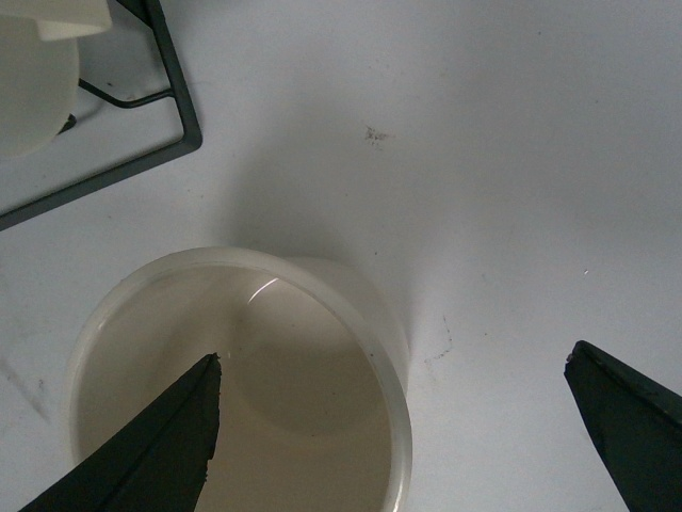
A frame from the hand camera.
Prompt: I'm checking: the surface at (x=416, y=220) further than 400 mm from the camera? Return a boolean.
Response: False

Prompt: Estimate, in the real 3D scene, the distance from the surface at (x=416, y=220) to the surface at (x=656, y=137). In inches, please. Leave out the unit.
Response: 3.8

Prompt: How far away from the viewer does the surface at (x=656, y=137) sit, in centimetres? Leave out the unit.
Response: 16.2

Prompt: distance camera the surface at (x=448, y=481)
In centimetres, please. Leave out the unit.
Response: 18.1

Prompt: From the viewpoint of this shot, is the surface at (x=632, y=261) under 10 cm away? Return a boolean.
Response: False

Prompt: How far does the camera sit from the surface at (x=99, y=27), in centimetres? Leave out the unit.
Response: 11.6

